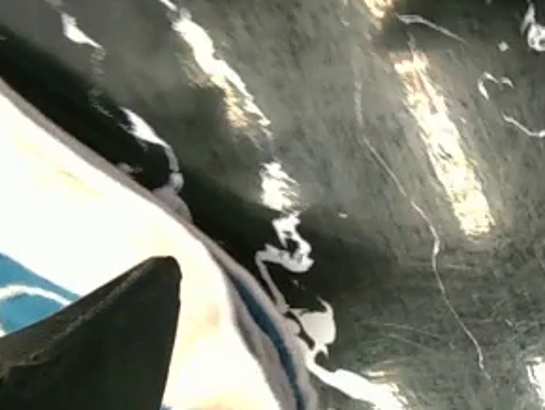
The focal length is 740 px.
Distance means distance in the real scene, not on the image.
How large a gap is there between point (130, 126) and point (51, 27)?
1.45 inches

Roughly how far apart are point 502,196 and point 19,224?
0.155 metres

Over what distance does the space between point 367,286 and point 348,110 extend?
0.201ft

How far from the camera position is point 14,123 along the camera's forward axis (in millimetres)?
232

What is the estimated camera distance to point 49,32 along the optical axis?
23.1cm

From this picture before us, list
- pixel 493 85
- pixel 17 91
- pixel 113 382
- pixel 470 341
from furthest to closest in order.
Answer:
pixel 17 91 > pixel 470 341 > pixel 493 85 > pixel 113 382

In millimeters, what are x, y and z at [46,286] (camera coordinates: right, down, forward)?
(-76, 28, 264)

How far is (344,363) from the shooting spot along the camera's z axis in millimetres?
255

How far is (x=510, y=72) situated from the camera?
6.80 inches

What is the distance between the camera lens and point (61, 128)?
251mm

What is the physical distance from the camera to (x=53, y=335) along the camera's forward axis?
10.9 centimetres

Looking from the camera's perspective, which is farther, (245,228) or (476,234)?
(245,228)

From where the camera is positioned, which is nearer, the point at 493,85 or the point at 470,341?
the point at 493,85

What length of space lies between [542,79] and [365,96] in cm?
4.7

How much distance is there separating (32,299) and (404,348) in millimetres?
130

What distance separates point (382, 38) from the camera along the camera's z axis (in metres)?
0.183

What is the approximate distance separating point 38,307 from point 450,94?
16.5 centimetres

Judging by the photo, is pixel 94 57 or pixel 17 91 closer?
pixel 94 57

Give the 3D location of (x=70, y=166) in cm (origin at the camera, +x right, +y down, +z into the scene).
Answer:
(-5.9, -1.2, 23.1)

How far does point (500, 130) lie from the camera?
18.2 cm

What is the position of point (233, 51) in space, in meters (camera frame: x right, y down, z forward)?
(-0.010, -0.042, 0.205)

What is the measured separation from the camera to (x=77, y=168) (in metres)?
0.230

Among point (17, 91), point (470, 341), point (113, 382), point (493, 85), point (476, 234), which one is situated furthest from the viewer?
point (17, 91)
